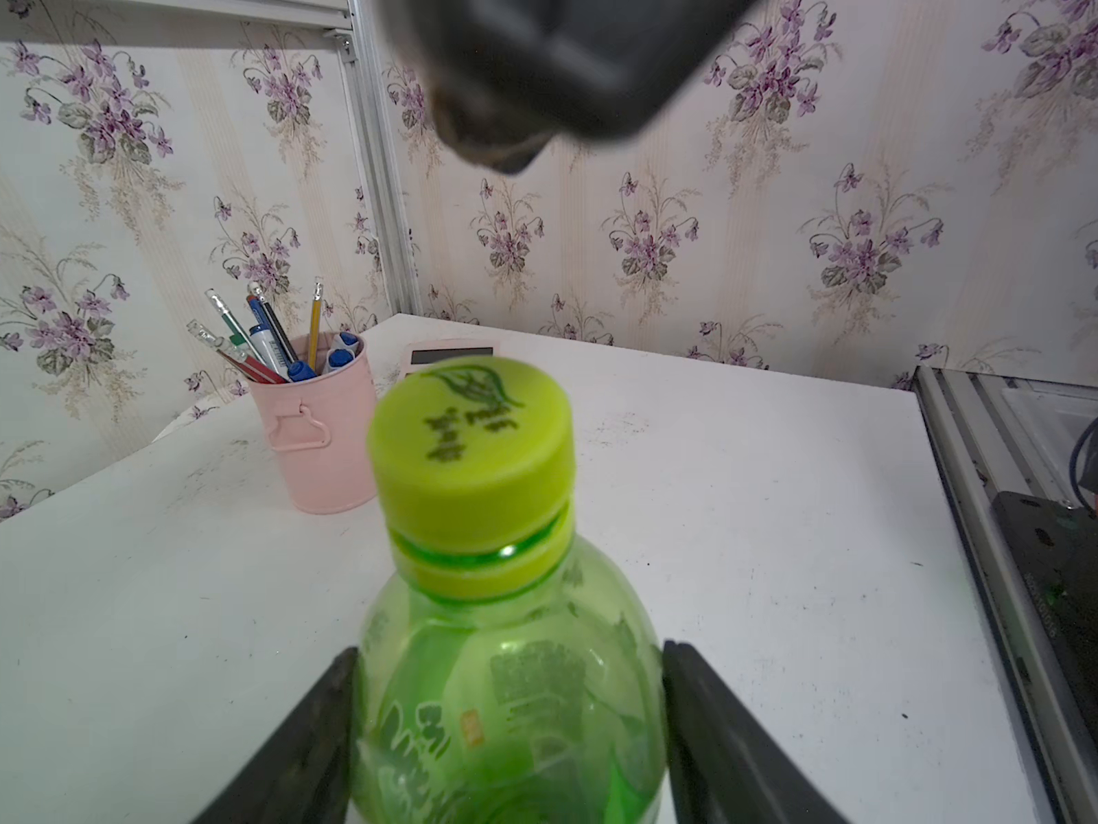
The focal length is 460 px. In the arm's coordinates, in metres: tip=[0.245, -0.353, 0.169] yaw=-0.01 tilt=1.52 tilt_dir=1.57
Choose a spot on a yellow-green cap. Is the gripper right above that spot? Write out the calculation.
Yellow-green cap: at (471, 451)
Spot straight below the gripper: (521, 667)
Gap right in the image ≈ -0.004 m
Gap up in the image ≈ -0.005 m (measured parallel to the ground, though from here the point appears above the landing spot)
Image right, in the arm's axes = (cos(yaw), sin(yaw)) = (cos(-0.01), sin(-0.01)) = (1.000, -0.010)
Image up, in the arm's axes = (-sin(yaw), cos(yaw)) = (0.010, 1.000)
Move = gap right × image right + gap up × image up = -0.004 × (1.000, -0.010) + (-0.005) × (0.010, 1.000) = (-0.004, -0.005) m
New position = tip + move = (0.245, -0.353) + (-0.004, -0.005) = (0.241, -0.358) m
Length of the move = √((-0.004)² + (-0.005)²) = 0.006 m
Lined up (within 0.02 m)? 0.006 < 0.02, so yes
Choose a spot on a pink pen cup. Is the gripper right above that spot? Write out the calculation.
Pink pen cup: at (313, 434)
Spot straight below the gripper: (521, 667)
Gap right in the image ≈ -0.161 m
Gap up in the image ≈ 0.234 m
Image right, in the arm's axes = (cos(yaw), sin(yaw)) = (cos(-0.01), sin(-0.01)) = (1.000, -0.010)
Image up, in the arm's axes = (-sin(yaw), cos(yaw)) = (0.010, 1.000)
Move = gap right × image right + gap up × image up = -0.161 × (1.000, -0.010) + 0.234 × (0.010, 1.000) = (-0.159, 0.236) m
New position = tip + move = (0.245, -0.353) + (-0.159, 0.236) = (0.086, -0.117) m
Length of the move = √((-0.159)² + 0.236²) = 0.285 m
Lined up (within 0.02 m)? 0.285 ≥ 0.02, so no
